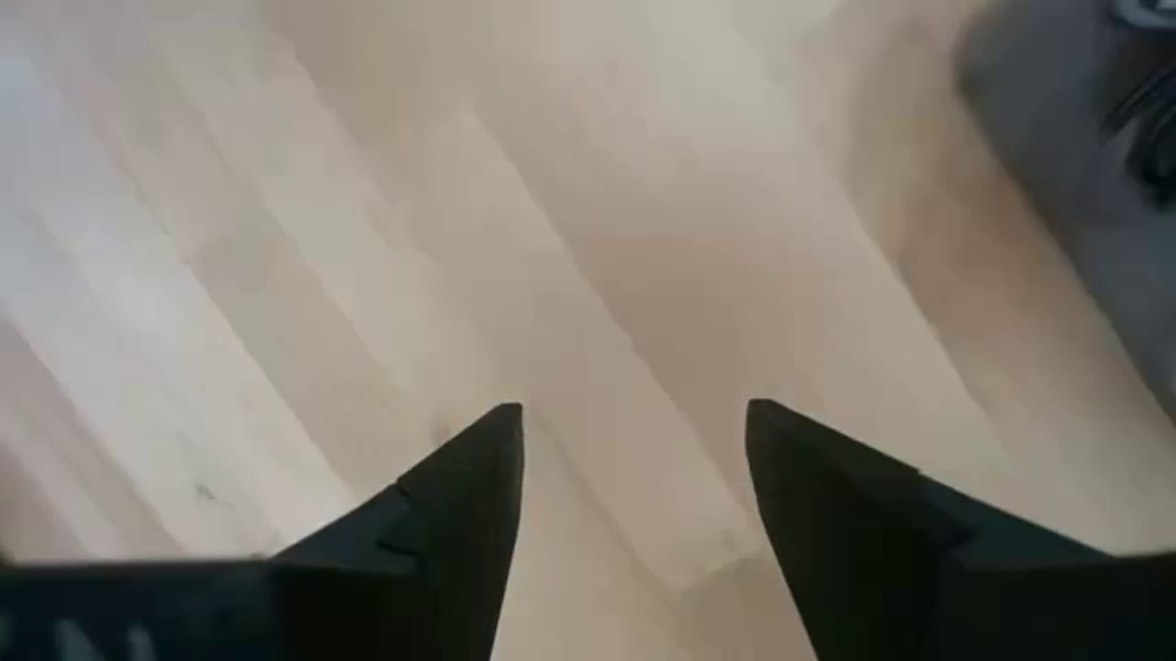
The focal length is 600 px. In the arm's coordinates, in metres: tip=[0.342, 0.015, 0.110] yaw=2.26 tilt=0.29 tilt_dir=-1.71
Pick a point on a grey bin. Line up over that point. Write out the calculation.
Grey bin: pixel (1103, 127)
Where the gripper would land: (678, 334)
Error right in the picture ≈ 0.130 m
Error up in the picture ≈ 0.070 m
Picture right, in the arm's axes = (cos(yaw), sin(yaw)) = (cos(2.26), sin(2.26)) = (-0.636, 0.772)
Picture up, in the arm's axes = (-sin(yaw), cos(yaw)) = (-0.772, -0.636)
Move = error right * picture right + error up * picture up = 0.130 * (-0.636, 0.772) + 0.070 * (-0.772, -0.636) = (-0.137, 0.056) m
New position = tip + move = (0.342, 0.015) + (-0.137, 0.056) = (0.205, 0.071) m
Distance to move = sqrt((-0.137)^2 + 0.056^2) = 0.148 m
Lined up before moving (within 0.02 m)? 0.148 >= 0.02, so no
